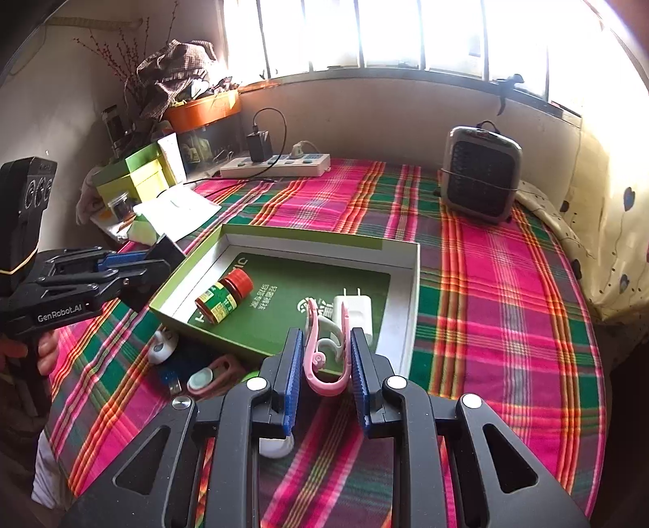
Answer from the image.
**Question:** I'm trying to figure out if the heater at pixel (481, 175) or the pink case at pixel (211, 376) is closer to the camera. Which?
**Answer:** The pink case.

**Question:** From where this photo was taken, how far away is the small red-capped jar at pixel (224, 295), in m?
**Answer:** About 0.220 m.

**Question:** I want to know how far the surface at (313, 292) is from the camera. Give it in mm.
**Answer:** About 251 mm.

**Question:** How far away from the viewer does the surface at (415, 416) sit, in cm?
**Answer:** About 6.2 cm.

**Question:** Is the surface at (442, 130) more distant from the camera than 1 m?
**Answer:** No.

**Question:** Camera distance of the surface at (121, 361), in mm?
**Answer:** About 201 mm.

